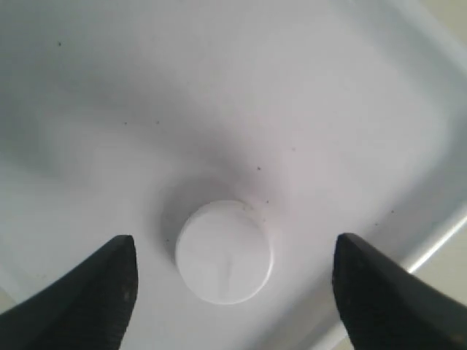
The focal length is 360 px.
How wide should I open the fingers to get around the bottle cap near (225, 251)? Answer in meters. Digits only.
0.041
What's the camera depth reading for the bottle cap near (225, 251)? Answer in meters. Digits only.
0.155
